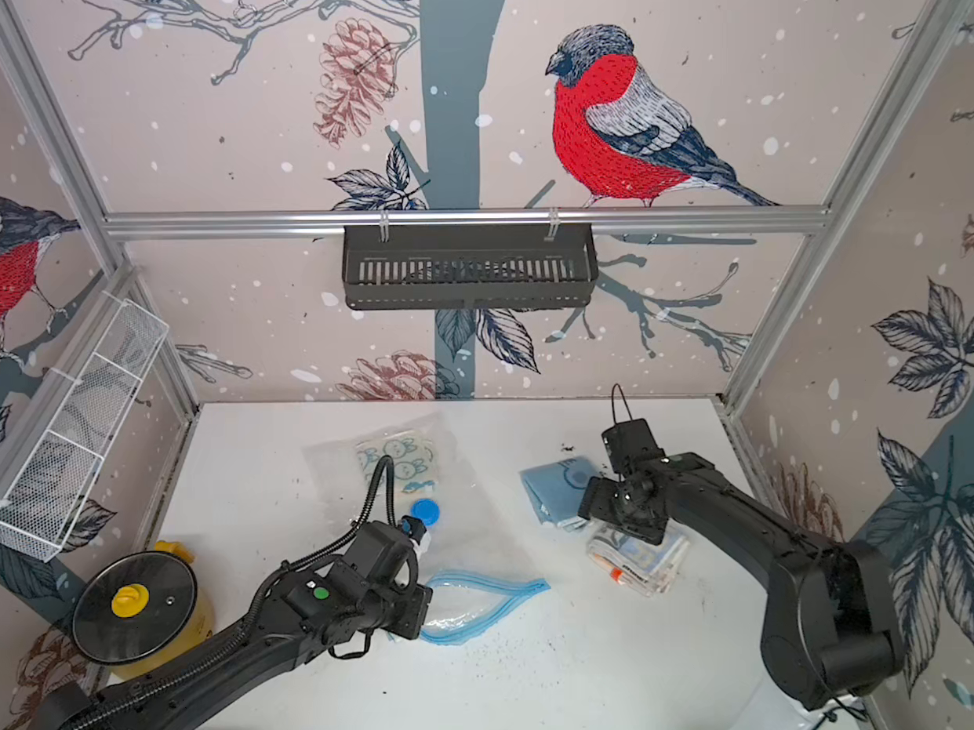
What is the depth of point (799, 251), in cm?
99.2
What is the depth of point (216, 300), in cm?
108.6
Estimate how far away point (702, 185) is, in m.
0.924
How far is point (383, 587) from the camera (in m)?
0.648
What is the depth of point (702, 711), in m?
0.839
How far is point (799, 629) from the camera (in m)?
0.478
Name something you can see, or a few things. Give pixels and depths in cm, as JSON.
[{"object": "black hanging wire basket", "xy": [385, 266], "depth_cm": 95.4}, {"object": "yellow pot black lid", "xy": [134, 604], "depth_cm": 79.0}]
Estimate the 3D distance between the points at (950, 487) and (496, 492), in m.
0.636
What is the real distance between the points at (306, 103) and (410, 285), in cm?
33.8
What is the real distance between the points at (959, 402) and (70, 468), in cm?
121.6
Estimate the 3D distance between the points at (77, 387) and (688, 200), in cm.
98.8
